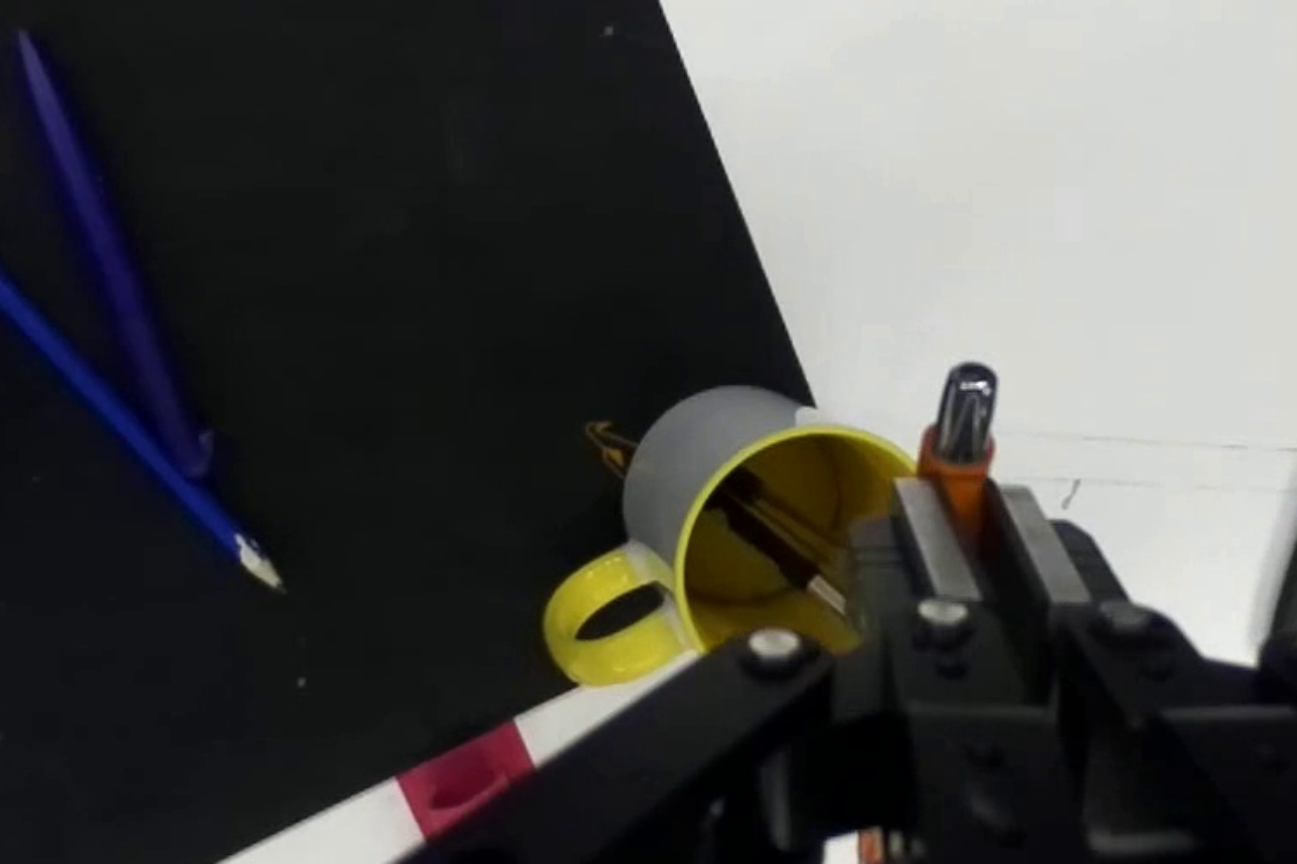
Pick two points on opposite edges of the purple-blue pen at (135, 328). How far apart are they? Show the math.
Physical size ≈ 13.1 cm
Opposite edges: (23, 69), (200, 478)
Size in pixels = √((200 - 23)² + (478 - 69)²) = 446 px
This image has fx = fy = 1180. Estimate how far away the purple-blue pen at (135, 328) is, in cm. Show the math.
Distance = focal length × physical size / size in pixels = 1180 × 13.1 / 446 = 34.7 cm
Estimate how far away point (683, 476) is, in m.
0.35
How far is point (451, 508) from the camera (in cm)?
40.0
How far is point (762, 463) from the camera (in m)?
0.39
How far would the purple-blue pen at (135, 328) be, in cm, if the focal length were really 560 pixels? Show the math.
Distance = focal length × physical size / size in pixels = 560 × 13.1 / 446 = 16.4 cm
